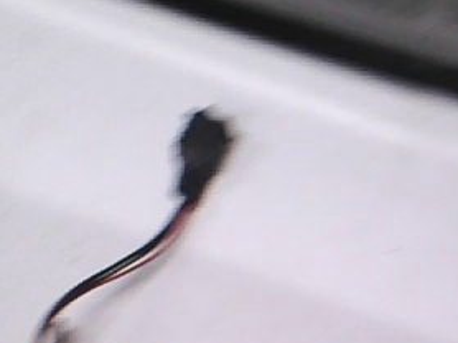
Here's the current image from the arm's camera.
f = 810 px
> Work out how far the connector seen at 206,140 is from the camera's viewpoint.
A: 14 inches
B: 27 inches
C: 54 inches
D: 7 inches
A
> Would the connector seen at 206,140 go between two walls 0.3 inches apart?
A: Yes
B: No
B
